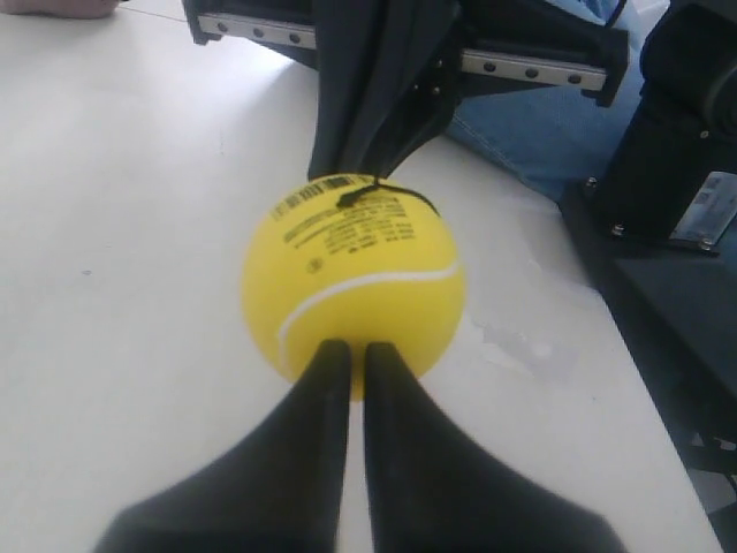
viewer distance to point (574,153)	49 cm
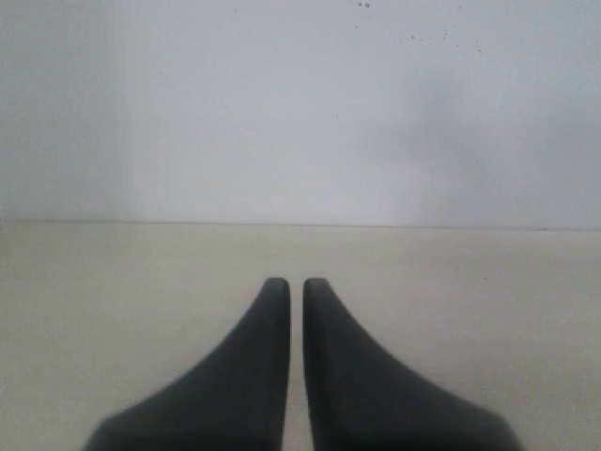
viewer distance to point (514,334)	46 cm
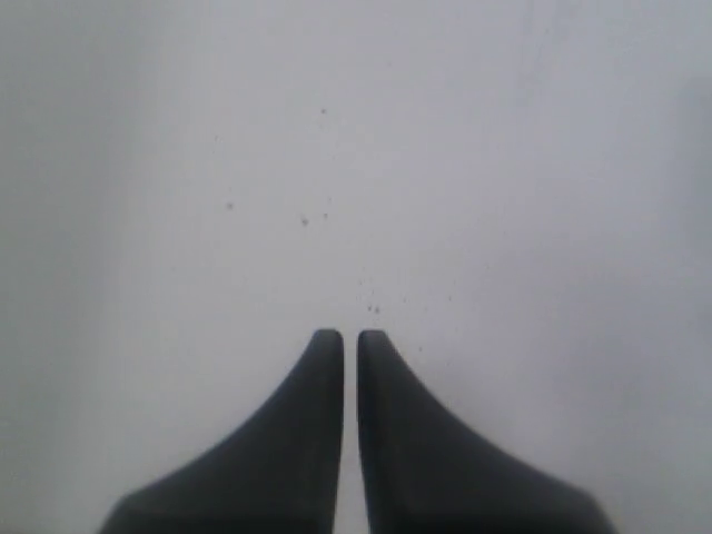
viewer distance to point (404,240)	60 cm
